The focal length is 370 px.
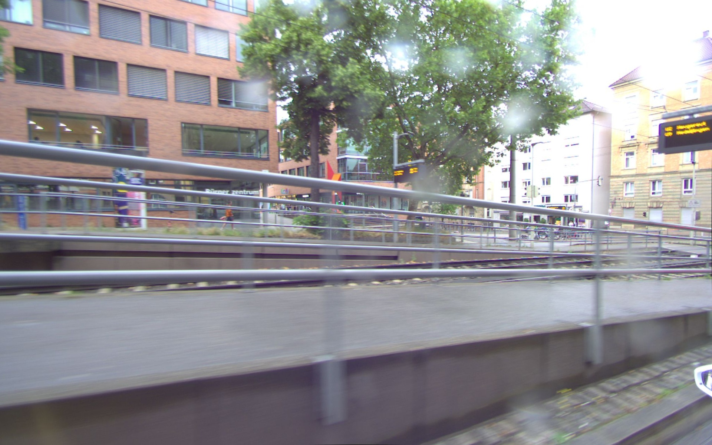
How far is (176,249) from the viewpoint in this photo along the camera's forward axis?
9672mm

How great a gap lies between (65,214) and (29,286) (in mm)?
18401

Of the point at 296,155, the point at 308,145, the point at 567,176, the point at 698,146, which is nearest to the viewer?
the point at 698,146

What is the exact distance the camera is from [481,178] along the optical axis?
7180cm

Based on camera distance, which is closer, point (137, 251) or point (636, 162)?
point (137, 251)

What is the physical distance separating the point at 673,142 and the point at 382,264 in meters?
7.40

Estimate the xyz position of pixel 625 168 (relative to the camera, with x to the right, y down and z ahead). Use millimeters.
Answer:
(36014, -7358, 49294)

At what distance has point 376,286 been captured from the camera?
334 inches

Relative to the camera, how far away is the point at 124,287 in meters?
7.80

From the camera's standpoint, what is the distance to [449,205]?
5226cm

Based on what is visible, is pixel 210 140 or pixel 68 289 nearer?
pixel 68 289

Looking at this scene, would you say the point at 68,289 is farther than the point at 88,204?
No

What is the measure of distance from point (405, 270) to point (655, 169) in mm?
51886

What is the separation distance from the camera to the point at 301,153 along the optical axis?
21.0 metres

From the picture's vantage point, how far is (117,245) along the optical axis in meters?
8.94

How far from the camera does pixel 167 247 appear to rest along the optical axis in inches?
372

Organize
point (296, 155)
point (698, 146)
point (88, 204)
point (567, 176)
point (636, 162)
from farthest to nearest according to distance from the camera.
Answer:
point (567, 176), point (636, 162), point (88, 204), point (296, 155), point (698, 146)

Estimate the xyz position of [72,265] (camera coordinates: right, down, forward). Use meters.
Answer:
(-6.70, 0.90, 8.54)

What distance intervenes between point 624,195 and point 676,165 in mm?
6539

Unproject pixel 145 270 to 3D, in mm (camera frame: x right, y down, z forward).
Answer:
(-5379, 1091, 9233)

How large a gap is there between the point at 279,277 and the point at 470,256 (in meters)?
8.36

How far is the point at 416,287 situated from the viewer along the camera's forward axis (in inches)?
318

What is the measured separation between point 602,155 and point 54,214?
65.7 m
